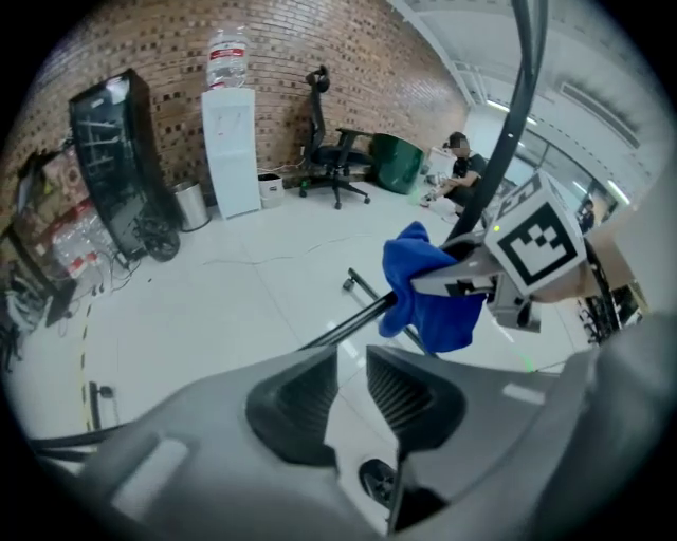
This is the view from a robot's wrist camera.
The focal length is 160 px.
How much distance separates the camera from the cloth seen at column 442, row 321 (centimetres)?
I'd say 19.7 cm.
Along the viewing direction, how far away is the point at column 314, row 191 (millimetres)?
Close to 1466 mm.
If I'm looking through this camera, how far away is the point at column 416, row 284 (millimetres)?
About 201 mm from the camera.
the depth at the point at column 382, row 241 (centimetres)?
Somewhere near 104.9 cm.
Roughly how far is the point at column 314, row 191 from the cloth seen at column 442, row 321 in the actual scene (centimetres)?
Just about 158.9 cm.
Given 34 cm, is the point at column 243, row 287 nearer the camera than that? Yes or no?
No
